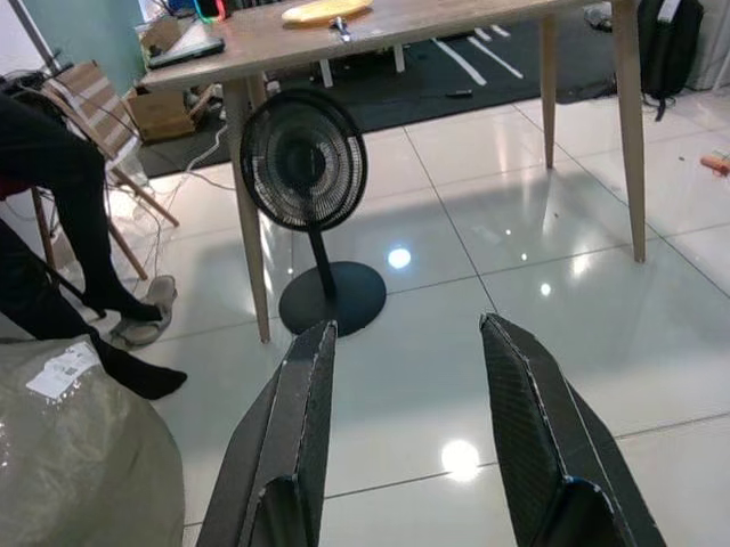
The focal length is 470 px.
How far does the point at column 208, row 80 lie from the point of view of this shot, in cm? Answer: Approximately 84 cm.
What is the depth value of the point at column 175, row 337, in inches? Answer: That's 53 in.
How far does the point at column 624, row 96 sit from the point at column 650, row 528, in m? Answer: I'd say 1.17 m.
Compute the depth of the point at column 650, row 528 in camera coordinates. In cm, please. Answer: Close to 7 cm.
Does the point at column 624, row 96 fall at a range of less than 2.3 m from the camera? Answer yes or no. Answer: Yes
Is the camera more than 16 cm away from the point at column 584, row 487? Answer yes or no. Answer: No
